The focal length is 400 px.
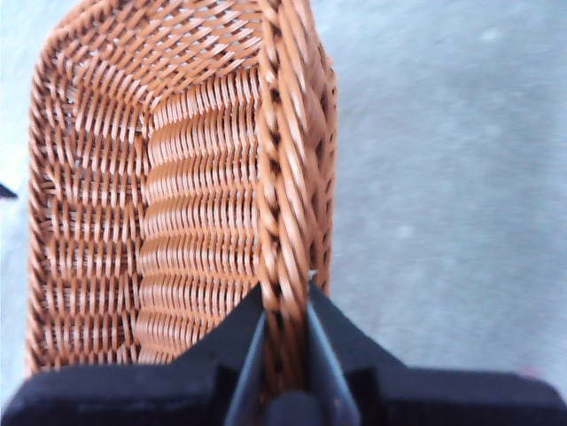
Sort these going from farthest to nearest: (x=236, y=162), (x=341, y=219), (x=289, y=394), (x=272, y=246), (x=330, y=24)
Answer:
(x=330, y=24) → (x=341, y=219) → (x=236, y=162) → (x=272, y=246) → (x=289, y=394)

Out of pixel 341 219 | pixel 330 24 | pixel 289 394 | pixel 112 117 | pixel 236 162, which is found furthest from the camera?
pixel 330 24

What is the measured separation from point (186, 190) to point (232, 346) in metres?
0.169

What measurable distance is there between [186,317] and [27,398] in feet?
0.577

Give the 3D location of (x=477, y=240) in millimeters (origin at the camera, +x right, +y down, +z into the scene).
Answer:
(137, 22, 295)

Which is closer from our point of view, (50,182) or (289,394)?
(289,394)

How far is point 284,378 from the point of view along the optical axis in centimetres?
10.7

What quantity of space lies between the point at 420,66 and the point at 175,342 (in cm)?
29.9

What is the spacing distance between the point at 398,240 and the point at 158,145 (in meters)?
0.192

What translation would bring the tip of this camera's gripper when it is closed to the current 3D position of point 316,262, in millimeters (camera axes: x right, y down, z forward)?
(9, -8, 7)

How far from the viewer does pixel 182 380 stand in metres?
0.056

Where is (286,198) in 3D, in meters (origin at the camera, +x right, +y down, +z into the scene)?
(-0.001, -0.004, 0.112)

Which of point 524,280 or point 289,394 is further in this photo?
point 524,280

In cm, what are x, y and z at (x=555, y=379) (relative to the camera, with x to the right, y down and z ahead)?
(16.8, 10.6, 25.3)

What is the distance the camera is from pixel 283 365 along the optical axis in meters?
0.108

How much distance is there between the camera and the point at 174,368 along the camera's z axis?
0.190ft

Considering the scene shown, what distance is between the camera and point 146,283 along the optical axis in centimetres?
25.6

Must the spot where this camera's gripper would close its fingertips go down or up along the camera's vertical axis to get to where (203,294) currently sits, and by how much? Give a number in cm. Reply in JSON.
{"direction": "down", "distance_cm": 1.9}

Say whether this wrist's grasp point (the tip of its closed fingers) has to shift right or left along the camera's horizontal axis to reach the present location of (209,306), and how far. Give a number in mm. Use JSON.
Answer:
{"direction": "left", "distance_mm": 43}

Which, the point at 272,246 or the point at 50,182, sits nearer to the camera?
the point at 272,246

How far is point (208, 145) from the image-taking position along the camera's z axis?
0.774 ft

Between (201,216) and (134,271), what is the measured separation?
0.070 m

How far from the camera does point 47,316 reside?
0.227 m

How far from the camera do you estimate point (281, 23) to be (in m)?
0.119

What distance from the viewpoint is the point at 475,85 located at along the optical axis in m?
0.330

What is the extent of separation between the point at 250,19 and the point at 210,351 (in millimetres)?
172

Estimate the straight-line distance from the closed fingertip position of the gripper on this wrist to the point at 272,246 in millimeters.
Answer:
27
